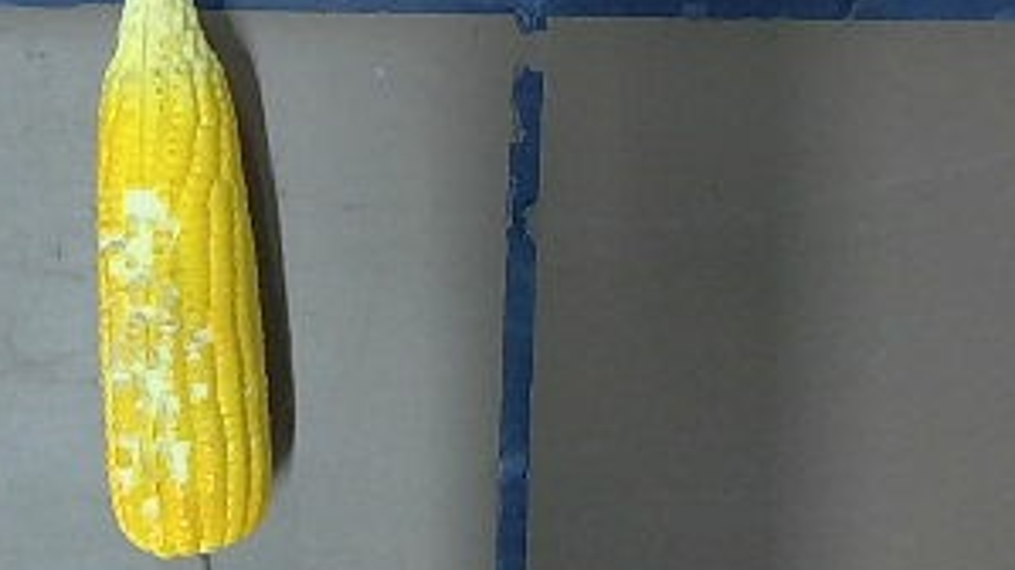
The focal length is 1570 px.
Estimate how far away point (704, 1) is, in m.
0.50
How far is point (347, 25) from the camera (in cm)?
50.2
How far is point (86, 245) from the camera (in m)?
0.52
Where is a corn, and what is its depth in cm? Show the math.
Location: (174, 212)
Edges: (100, 262), (252, 252)
Size in pixels = sqrt((252 - 100)**2 + (262 - 252)**2) = 152 px
Physical size ~ 4.6 cm
Distance = focal length * physical size / size in pixels = 1570 * 4.6 / 152 = 47.5 cm
